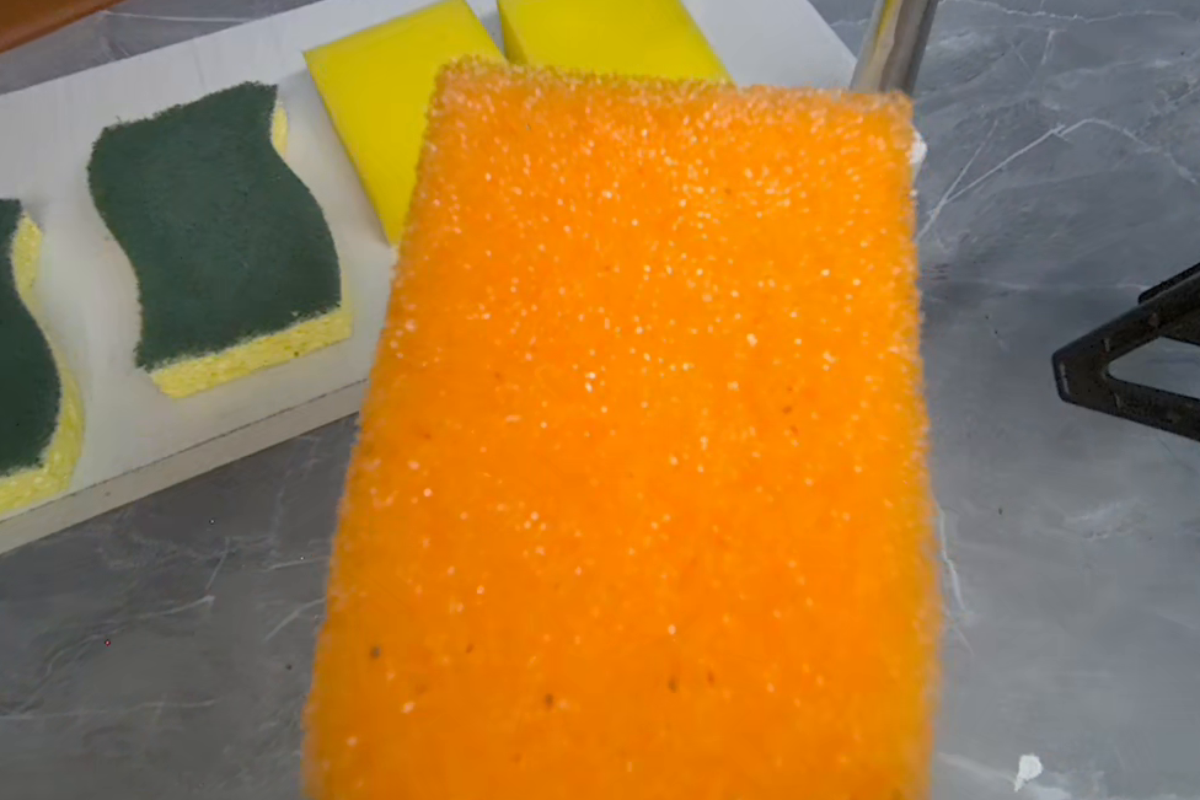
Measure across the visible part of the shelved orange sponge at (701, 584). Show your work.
Physical size ≈ 6.7 cm
Edge pixels: (331, 584), (936, 584)
Size in the image = 936 - 331 = 605 px
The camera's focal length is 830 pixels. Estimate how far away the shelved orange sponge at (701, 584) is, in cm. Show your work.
Distance = focal length × physical size / size in the image = 830 × 6.7 / 605 = 9.2 cm
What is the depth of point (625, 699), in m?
0.085
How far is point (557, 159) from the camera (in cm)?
11.3
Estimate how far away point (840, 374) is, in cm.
10.0
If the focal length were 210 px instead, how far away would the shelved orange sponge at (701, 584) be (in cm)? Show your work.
Distance = focal length × physical size / size in the image = 210 × 6.7 / 605 = 2.3 cm
